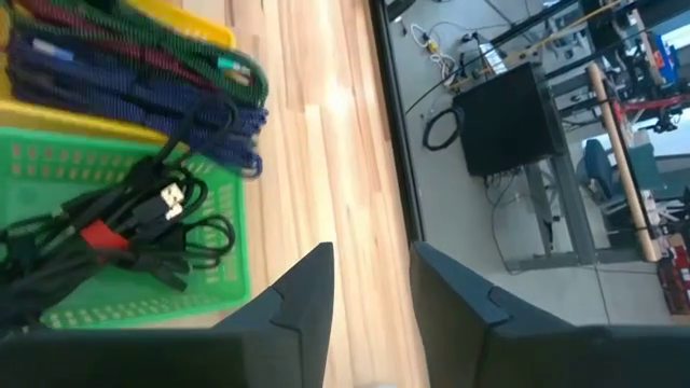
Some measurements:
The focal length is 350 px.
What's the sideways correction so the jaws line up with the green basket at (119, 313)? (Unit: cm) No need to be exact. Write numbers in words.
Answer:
Fifteen centimetres to the left.
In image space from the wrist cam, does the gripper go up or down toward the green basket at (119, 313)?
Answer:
Down.
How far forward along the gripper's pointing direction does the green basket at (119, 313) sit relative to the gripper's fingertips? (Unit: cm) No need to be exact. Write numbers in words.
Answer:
Eight centimetres.
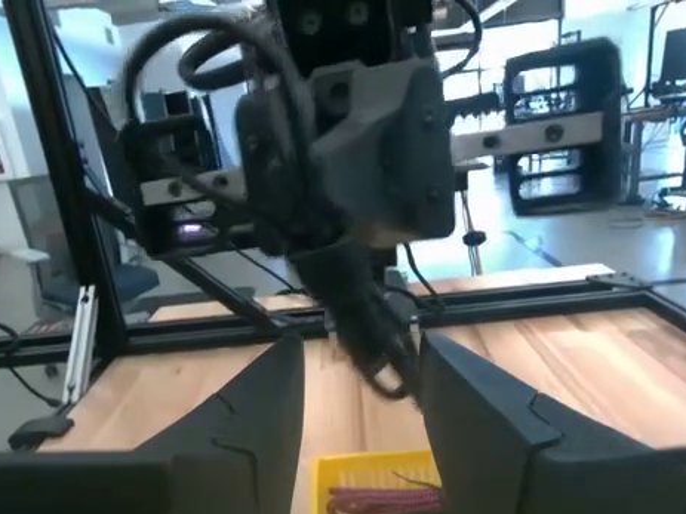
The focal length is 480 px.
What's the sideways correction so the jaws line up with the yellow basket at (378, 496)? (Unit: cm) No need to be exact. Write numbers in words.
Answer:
Three centimetres to the right.
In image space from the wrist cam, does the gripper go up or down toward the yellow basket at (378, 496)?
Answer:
Down.
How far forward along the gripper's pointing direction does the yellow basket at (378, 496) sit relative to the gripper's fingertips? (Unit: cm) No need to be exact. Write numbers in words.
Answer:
Fourteen centimetres.
